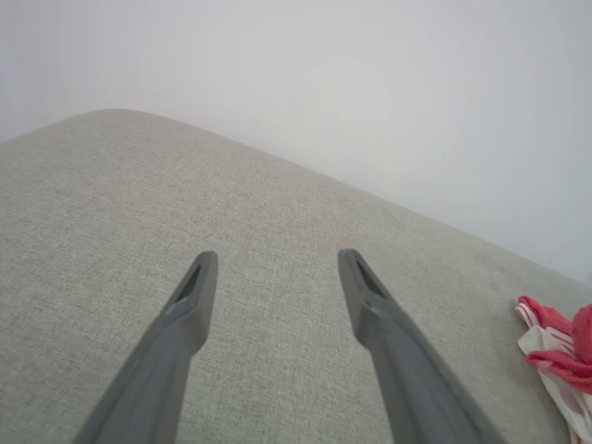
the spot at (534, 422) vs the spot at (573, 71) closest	spot at (534, 422)
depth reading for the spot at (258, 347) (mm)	190
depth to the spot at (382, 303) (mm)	74
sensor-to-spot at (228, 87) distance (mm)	518
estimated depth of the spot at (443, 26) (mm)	451
